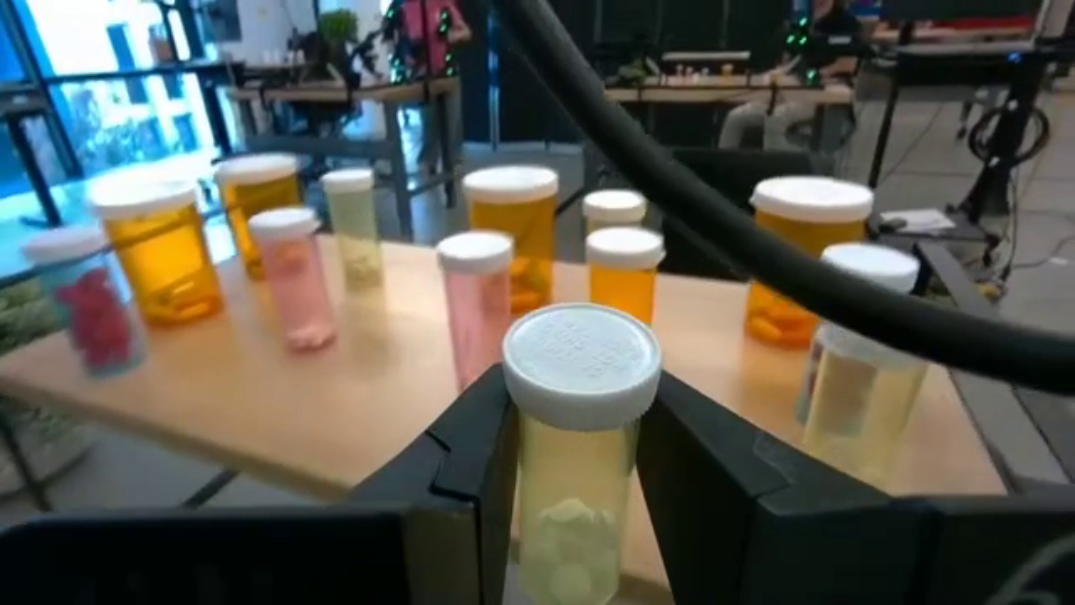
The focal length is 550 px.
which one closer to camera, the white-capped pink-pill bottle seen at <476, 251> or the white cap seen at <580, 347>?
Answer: Pretty sure it's the white cap.
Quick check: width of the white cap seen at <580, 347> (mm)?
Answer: 26 mm, roughly.
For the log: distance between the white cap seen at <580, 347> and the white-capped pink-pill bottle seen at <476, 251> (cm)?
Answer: About 10.0 cm apart.
